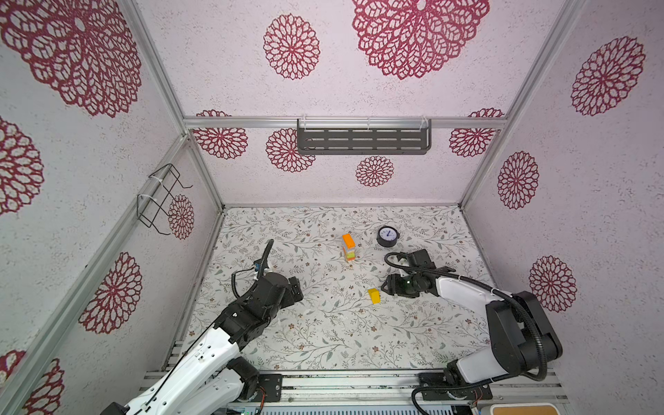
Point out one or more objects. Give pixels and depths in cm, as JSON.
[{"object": "black round pressure gauge", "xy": [388, 236], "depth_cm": 109.3}]
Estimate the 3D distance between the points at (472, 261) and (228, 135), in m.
1.096
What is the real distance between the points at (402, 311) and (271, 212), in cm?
71.7
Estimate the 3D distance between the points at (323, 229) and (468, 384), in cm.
74.3
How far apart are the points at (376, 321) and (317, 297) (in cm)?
22.4
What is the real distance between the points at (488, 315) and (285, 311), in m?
0.635
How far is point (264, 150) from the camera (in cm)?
105.8
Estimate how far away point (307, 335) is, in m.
0.856
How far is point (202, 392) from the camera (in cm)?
56.2
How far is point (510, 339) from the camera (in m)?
0.451
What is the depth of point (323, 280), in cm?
98.5
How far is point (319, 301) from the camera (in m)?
0.930
